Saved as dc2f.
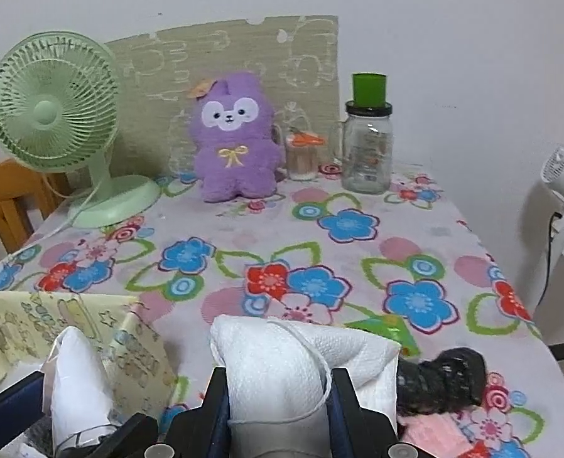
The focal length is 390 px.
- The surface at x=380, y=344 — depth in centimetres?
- 13.1 cm
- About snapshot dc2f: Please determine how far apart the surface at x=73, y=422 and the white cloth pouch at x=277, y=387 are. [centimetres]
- 7.1 cm
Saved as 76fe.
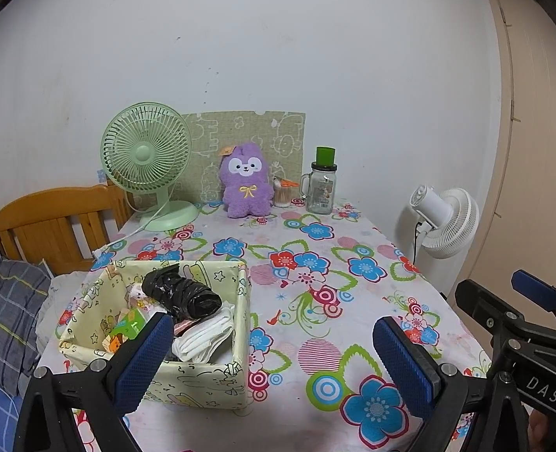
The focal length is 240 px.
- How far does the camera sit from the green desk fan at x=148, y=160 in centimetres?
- 45.0 cm
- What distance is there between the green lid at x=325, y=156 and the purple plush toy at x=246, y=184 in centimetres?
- 22.5 cm
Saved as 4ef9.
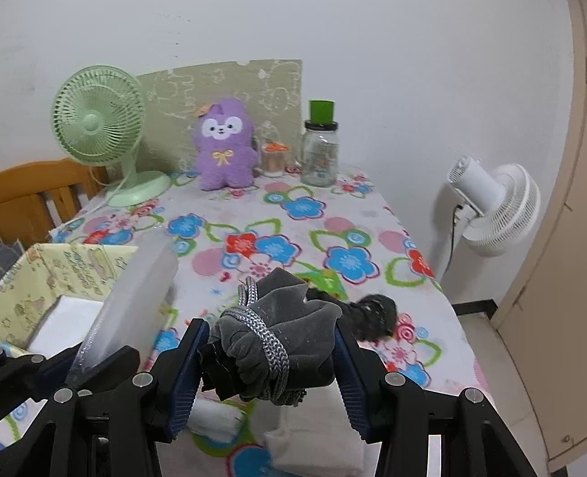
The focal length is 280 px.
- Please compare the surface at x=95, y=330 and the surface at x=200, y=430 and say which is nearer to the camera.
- The surface at x=95, y=330
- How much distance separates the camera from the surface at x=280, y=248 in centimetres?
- 41.7 cm
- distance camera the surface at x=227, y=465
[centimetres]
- 16.7 cm
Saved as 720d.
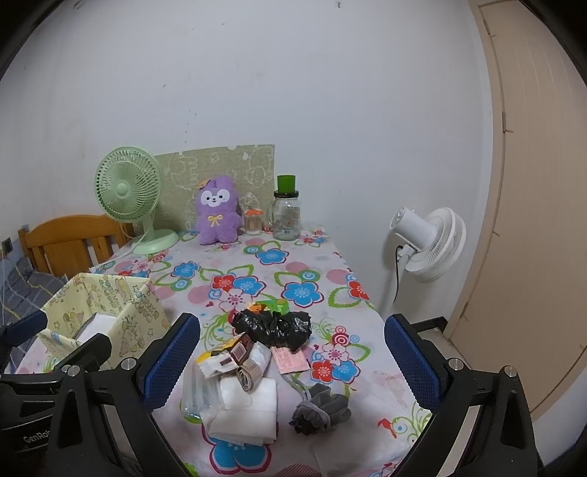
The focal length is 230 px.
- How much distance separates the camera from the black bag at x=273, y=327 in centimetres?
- 28.6 cm
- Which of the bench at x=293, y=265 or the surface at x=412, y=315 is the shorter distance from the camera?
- The bench at x=293, y=265
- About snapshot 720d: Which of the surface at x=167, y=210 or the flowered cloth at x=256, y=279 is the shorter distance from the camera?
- The flowered cloth at x=256, y=279
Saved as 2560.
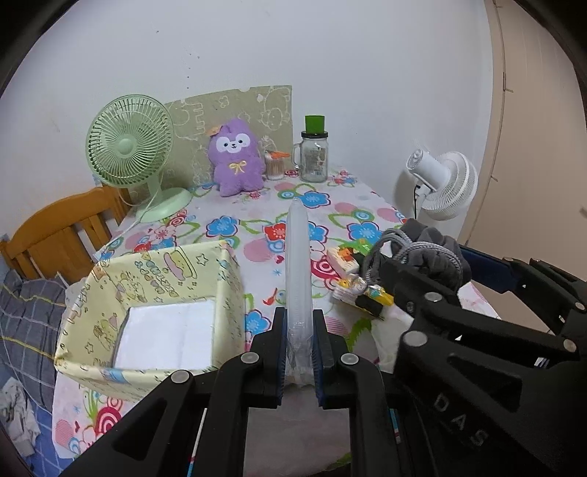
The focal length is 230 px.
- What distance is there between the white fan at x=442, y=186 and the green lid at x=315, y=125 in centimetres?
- 50.9 cm
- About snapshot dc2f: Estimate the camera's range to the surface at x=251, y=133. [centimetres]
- 59.2 cm
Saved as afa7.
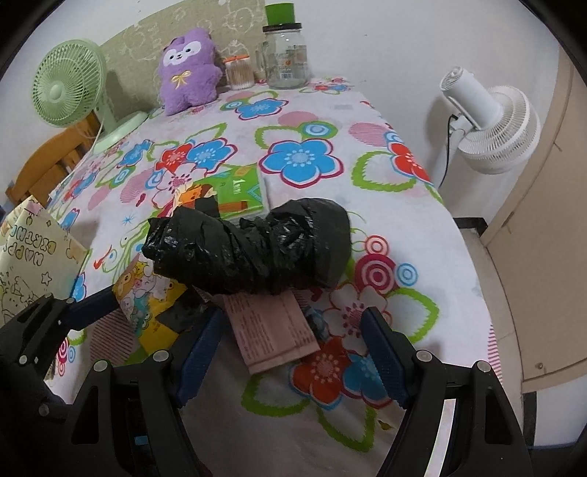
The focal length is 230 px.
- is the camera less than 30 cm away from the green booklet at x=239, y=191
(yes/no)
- Yes
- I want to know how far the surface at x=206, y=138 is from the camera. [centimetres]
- 25.9 cm
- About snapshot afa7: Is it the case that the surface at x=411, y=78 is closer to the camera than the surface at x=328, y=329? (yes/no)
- No
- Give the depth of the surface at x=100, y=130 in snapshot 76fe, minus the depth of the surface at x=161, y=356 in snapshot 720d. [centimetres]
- 49.9 cm
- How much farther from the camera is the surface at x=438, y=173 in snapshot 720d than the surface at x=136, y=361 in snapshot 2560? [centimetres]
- 55.9 cm
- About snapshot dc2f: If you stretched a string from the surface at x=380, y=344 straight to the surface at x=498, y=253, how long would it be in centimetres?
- 85.0 cm
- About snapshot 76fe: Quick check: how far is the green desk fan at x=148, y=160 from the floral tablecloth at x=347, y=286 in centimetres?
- 47.3 cm
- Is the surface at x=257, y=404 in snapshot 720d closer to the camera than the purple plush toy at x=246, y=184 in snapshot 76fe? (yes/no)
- Yes
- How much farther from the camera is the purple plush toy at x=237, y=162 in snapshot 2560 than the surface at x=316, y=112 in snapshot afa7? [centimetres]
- 25.3 cm
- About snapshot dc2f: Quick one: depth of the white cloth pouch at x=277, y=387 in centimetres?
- 9.9 cm
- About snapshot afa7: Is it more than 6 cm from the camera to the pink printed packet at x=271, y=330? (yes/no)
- Yes
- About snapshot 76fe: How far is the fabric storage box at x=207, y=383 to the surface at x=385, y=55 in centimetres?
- 95.7 cm
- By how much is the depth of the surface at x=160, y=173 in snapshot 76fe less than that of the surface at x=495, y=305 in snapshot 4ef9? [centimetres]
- 64.9 cm
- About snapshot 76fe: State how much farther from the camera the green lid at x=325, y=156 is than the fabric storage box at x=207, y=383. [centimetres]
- 45.5 cm
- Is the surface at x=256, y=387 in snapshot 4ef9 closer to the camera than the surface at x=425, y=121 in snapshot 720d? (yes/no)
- Yes
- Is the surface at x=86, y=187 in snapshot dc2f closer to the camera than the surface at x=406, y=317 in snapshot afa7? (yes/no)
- No
